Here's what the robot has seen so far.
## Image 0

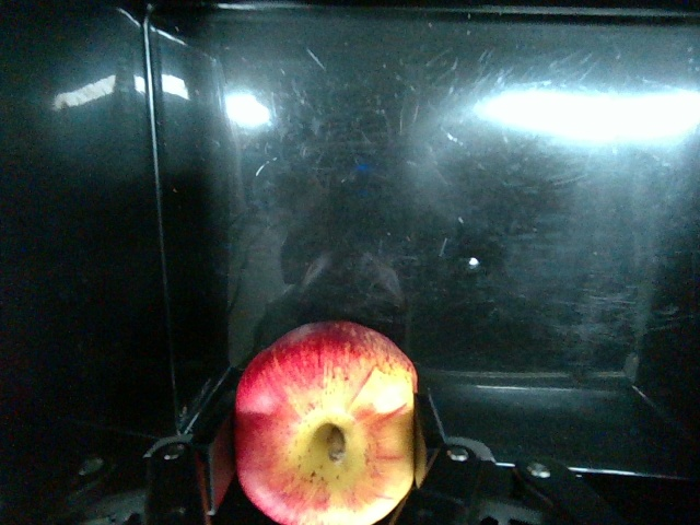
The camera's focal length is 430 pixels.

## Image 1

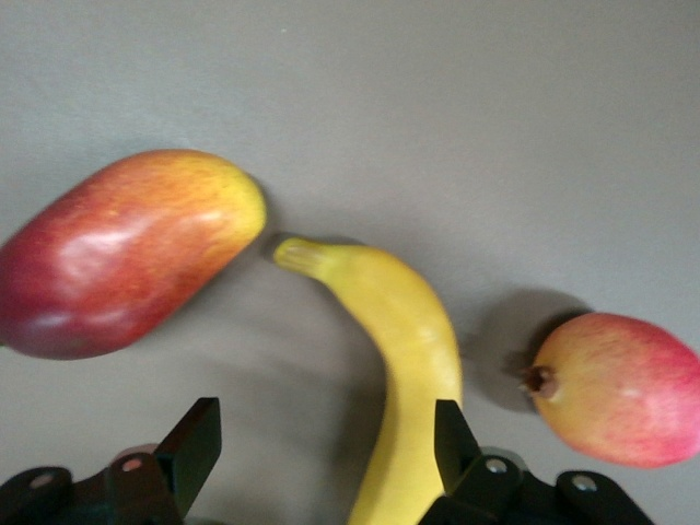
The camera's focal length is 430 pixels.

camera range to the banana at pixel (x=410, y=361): 20.0 cm
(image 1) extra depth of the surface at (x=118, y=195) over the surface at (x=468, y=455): 4.4 cm
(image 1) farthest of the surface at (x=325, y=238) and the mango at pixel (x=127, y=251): the surface at (x=325, y=238)
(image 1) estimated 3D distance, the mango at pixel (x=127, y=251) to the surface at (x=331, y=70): 13.3 cm
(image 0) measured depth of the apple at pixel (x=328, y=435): 14.2 cm
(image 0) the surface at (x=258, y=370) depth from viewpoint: 14.4 cm
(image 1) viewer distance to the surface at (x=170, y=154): 17.3 cm
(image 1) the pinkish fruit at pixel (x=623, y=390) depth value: 18.6 cm
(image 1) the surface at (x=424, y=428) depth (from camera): 20.2 cm
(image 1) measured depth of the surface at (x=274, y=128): 21.5 cm
